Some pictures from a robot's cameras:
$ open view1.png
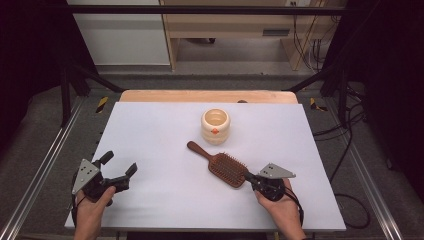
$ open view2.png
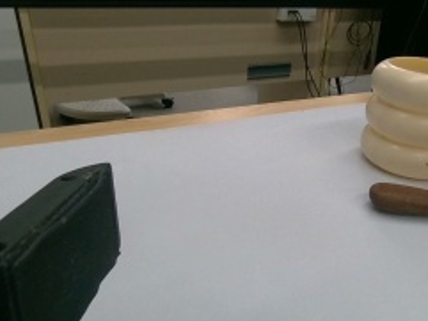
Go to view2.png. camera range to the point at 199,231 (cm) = 27.8
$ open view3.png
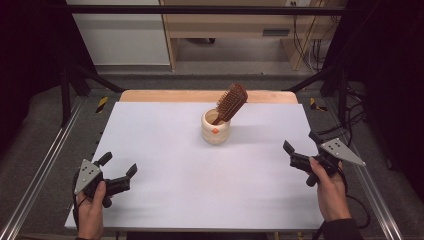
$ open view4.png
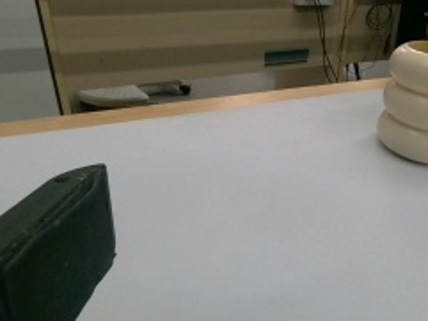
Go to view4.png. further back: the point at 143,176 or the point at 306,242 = point at 143,176
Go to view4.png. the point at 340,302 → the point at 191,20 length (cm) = 135.5
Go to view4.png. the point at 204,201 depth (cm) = 29.7
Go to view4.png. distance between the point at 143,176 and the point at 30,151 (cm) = 11.8
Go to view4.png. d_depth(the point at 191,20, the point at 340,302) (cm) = 120.9
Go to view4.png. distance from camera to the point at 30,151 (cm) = 37.3
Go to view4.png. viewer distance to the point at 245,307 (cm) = 20.9
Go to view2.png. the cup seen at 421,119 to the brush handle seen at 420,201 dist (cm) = 7.7
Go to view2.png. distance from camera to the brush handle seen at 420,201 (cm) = 28.5
